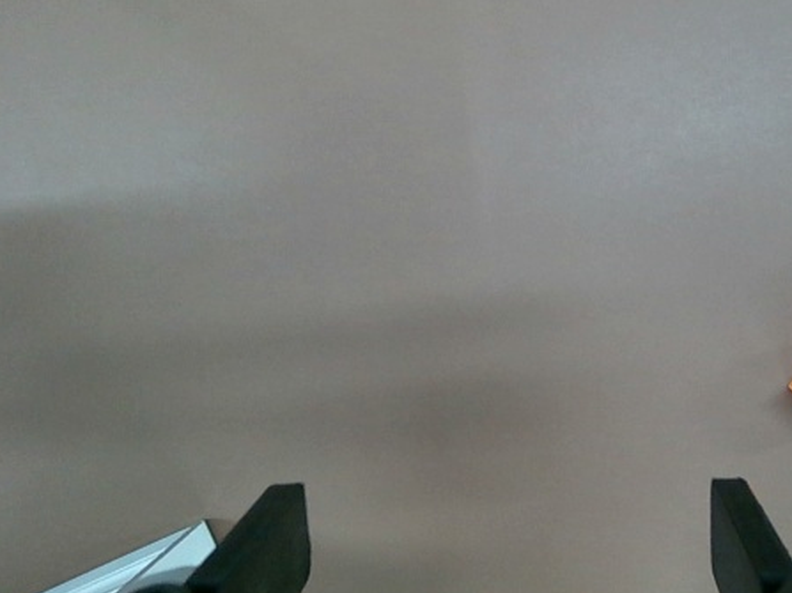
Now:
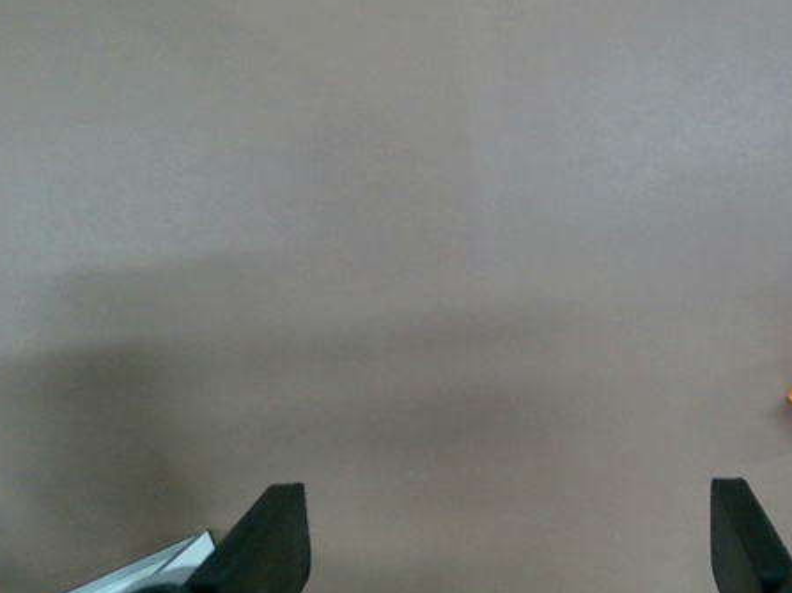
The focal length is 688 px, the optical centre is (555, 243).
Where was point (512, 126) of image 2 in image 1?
[511, 112]
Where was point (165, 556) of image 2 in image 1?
[161, 546]
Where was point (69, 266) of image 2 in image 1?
[61, 253]
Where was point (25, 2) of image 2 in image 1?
out of view
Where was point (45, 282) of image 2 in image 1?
[35, 269]
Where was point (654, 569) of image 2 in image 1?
[653, 560]
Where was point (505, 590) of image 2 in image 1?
[503, 581]
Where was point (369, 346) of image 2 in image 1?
[365, 334]
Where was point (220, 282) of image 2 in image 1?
[214, 270]
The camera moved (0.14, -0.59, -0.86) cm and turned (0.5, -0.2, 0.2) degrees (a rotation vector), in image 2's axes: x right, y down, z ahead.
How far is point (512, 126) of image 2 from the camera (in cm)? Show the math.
Match in image 1: (511, 112)
Lens distortion: small
With the camera's turn undone = (511, 112) rotated by (-0.5, 0.2, -0.2) degrees = (513, 118)
Parallax in y = 118 − 126 = -8 px, too small to triangulate
Depth by eye ≈ 64.6 cm
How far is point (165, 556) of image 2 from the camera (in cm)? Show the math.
Match in image 1: (161, 546)
Lens distortion: small
With the camera's turn undone = (161, 546) rotated by (-0.5, 0.2, -0.2) degrees = (164, 554)
Parallax in y = 554 − 556 = -2 px, too small to triangulate
Depth by eye ≈ 66.7 cm
